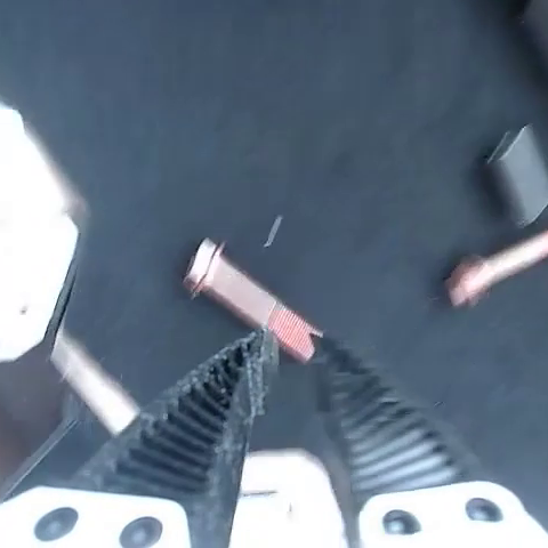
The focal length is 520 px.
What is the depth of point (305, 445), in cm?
28.1
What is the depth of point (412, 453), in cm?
9.1
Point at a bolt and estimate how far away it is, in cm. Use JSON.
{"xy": [248, 299], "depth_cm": 26.6}
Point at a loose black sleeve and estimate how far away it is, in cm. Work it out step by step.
Pixel: (520, 171)
Edges: (505, 134), (537, 218)
Span in the image = √((537 − 505)² + (218 − 134)²) = 90 px
True span ≈ 4.4 cm
Depth = focal length × true span / span in the image = 520 × 4.4 / 90 = 25.4 cm
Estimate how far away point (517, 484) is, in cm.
28.1
